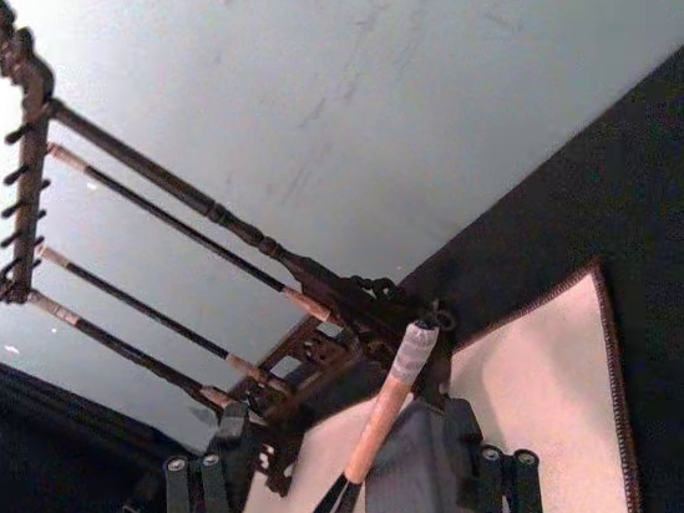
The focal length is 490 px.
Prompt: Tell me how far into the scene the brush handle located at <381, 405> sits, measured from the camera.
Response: The brush handle located at <381, 405> sits about 10.1in away.

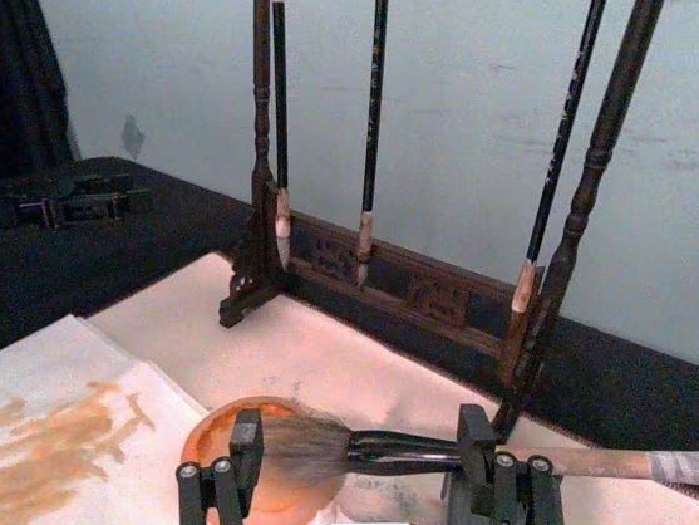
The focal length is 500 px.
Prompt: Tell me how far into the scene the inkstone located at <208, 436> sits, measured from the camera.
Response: The inkstone located at <208, 436> sits about 13.0in away.

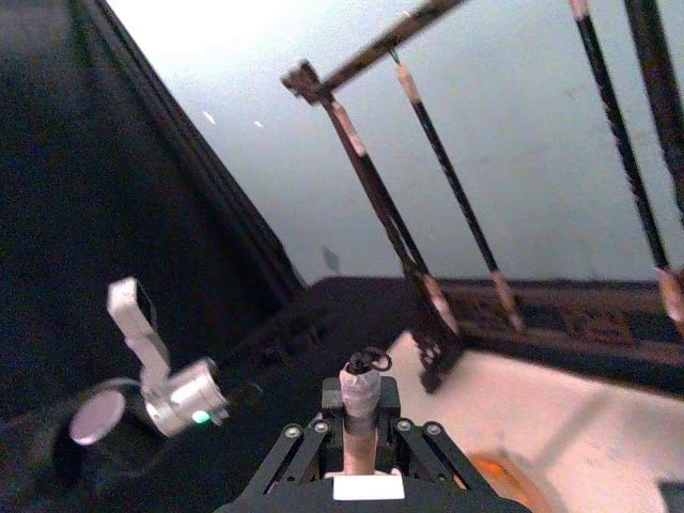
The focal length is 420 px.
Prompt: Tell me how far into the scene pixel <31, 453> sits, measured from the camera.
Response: Pixel <31, 453> sits about 16.7in away.

